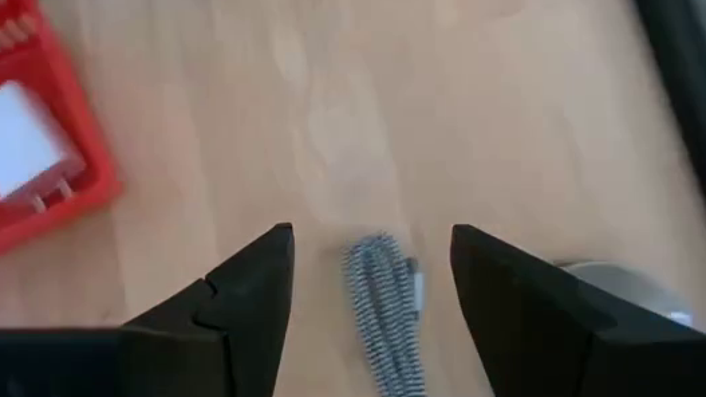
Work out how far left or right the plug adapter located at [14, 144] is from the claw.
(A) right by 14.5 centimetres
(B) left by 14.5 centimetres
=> B
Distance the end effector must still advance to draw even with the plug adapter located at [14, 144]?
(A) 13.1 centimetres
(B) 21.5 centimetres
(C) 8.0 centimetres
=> C
